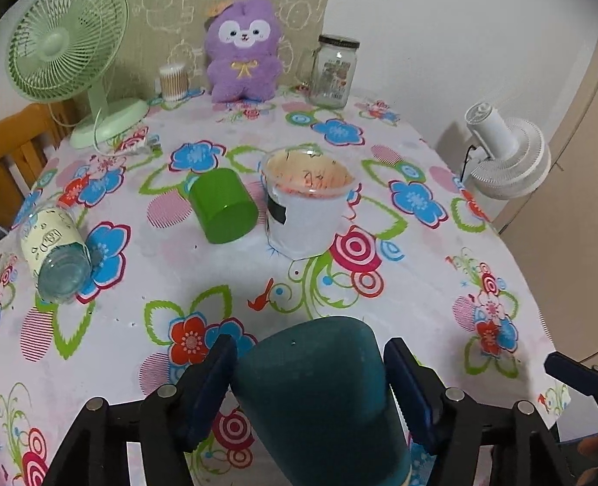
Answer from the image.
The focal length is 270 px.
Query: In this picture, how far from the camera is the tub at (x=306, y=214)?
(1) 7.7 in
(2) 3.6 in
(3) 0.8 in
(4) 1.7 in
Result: 1
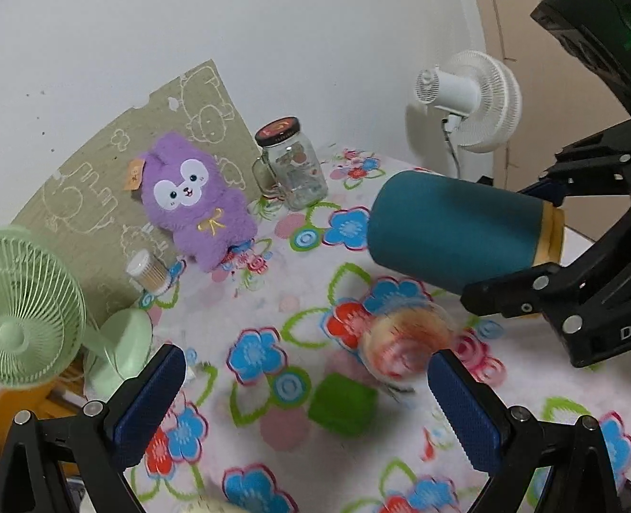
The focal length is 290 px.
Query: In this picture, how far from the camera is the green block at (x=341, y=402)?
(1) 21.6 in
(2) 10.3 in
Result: 2
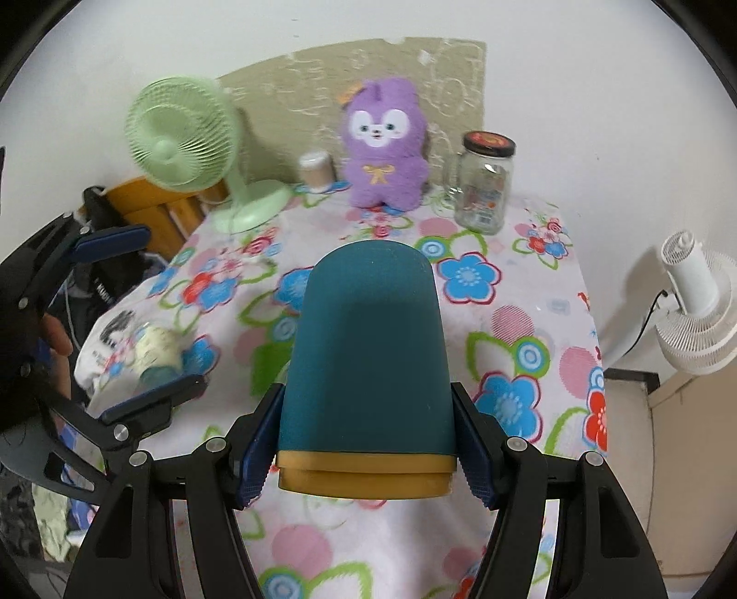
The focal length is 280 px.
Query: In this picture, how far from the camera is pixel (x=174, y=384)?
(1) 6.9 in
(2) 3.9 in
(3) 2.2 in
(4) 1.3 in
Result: 2
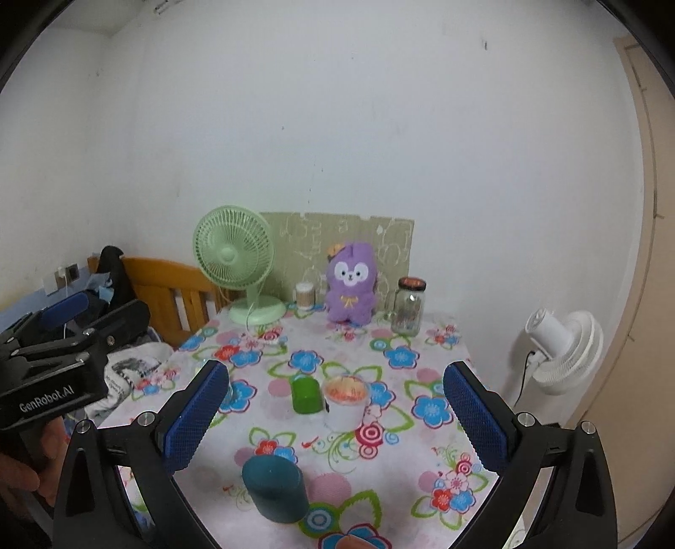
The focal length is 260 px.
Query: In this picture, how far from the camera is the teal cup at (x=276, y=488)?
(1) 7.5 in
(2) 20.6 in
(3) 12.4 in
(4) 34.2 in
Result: 1
